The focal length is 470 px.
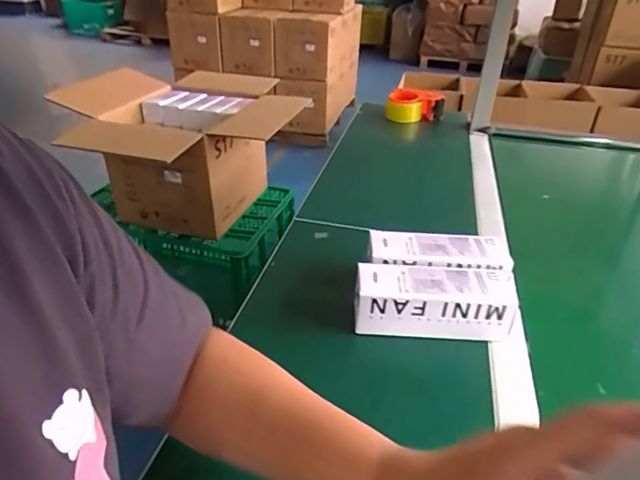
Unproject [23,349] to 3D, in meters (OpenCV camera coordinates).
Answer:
(-0.126, 0.047, 0.200)

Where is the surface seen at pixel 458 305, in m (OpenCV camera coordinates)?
(0.154, 0.073, 0.523)

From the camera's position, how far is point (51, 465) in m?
0.193

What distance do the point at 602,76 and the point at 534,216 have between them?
4.980 ft

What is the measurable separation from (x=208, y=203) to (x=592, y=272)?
1.160 metres

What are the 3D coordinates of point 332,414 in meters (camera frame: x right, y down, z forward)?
(0.009, 0.121, 0.326)

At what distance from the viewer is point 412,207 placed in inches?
59.21

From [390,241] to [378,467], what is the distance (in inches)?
14.75

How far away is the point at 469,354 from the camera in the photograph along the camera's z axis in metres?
0.549

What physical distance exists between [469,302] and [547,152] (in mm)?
754

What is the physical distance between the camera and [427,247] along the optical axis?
61.4cm

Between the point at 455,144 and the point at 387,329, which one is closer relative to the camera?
the point at 387,329

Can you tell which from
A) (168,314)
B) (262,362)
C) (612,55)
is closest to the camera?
(168,314)

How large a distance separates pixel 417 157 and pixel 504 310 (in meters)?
0.927

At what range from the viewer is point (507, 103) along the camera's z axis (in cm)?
244.2

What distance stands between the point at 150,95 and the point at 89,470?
1440 mm

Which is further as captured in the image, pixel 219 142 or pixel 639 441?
pixel 219 142

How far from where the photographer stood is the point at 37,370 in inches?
7.97

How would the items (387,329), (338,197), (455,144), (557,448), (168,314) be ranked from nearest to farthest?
1. (557,448)
2. (168,314)
3. (387,329)
4. (455,144)
5. (338,197)

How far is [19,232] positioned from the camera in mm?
211

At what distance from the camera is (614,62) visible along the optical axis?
2.154 metres

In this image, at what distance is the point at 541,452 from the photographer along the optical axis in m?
0.235
